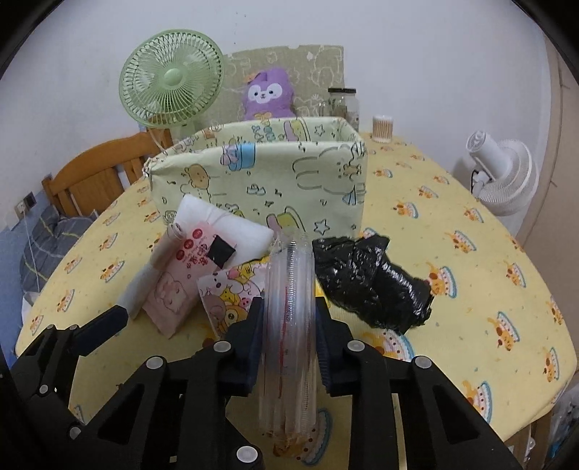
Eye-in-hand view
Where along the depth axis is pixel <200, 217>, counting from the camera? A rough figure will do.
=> 17 cm.
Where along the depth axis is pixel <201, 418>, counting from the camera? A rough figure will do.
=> 4 cm.
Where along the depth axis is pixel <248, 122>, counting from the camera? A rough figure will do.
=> 27 cm.
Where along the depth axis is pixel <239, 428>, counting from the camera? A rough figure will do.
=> 10 cm.
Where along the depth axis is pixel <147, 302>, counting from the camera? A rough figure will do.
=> 15 cm.
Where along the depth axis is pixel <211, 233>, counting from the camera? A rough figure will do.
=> 16 cm.
